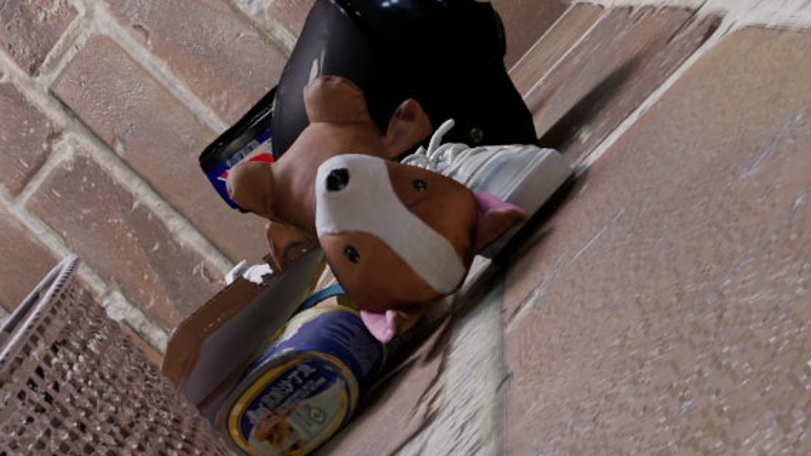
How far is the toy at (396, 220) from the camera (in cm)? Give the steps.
Endpoints: (306, 84), (488, 247)
Actual size ≈ 15.9 cm
Size in the image = √((488 - 306)² + (247 - 84)²) = 244 px
Focal length ≈ 1310 px
Distance from the camera = focal length × actual size / size in the image = 1310 × 15.9 / 244 = 85.4 cm
